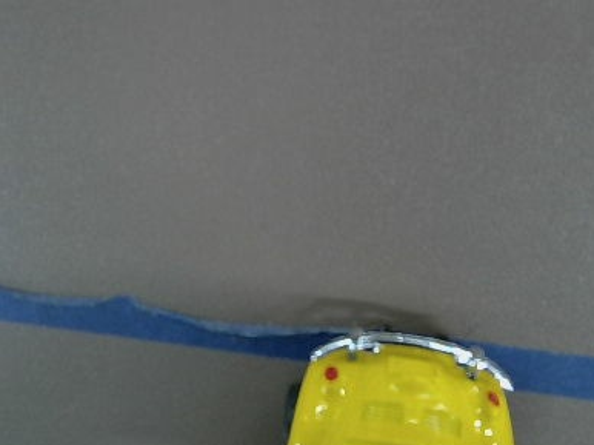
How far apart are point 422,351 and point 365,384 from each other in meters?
0.02

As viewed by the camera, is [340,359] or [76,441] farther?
[76,441]

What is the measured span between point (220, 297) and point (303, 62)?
6.0cm

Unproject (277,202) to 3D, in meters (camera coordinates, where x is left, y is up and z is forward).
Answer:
(0.005, 0.005, 0.168)

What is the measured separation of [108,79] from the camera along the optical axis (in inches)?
6.62

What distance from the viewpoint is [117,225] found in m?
0.17

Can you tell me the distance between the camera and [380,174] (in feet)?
0.54

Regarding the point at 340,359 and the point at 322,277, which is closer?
the point at 340,359

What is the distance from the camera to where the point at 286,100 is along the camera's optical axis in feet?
0.54

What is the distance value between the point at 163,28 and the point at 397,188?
66 millimetres

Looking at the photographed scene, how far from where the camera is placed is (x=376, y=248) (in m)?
0.17

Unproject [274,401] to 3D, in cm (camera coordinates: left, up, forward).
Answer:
(0.5, -4.4, 17.5)

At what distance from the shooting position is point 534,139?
16.2 cm

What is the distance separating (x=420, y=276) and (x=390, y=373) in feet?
0.10

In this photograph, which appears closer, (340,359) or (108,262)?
(340,359)

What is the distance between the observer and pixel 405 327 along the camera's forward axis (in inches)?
6.65

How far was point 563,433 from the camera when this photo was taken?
170mm

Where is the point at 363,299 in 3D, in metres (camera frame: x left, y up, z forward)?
(-0.016, -0.018, 0.169)

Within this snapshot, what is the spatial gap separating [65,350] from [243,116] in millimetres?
74

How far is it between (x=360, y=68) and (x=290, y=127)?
0.02 metres

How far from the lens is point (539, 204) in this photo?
0.536 ft
